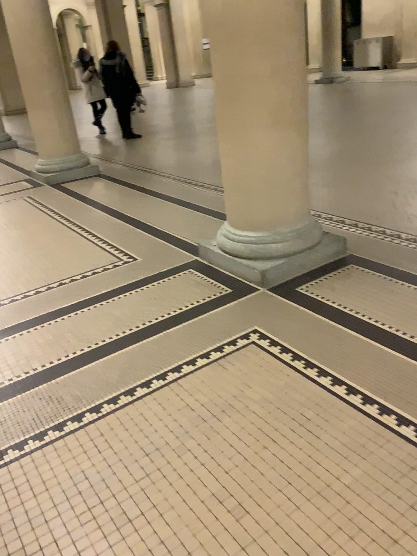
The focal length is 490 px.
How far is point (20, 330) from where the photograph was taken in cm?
282

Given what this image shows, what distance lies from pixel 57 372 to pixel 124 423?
561mm

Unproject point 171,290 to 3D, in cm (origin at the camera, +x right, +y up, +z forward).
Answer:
(-23, -8, 307)

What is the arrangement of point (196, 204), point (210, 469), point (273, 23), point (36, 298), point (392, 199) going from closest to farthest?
point (210, 469)
point (273, 23)
point (36, 298)
point (392, 199)
point (196, 204)

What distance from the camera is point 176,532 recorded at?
5.02 feet

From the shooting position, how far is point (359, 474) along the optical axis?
1.64 meters

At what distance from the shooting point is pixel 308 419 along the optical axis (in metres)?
1.91

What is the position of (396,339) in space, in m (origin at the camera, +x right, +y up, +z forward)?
(0.88, -0.29, 2.32)

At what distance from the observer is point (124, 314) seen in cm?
286

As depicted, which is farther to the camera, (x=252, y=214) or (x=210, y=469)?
(x=252, y=214)

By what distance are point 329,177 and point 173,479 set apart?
3.86 meters

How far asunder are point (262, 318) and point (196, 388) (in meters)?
0.64

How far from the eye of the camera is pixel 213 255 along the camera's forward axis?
3469 millimetres

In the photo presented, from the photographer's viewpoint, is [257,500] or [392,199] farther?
[392,199]

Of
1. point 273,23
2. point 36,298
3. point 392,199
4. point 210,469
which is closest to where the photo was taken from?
point 210,469

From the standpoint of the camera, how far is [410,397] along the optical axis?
1946 mm

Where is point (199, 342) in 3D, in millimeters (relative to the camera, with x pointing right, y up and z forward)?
(-47, -323, 2499)

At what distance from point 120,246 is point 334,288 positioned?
179cm

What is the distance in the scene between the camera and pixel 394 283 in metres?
2.84

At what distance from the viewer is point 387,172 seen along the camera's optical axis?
15.8 feet

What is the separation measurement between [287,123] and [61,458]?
208 cm

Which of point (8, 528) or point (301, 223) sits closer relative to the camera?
point (8, 528)

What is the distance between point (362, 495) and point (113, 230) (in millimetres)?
3215
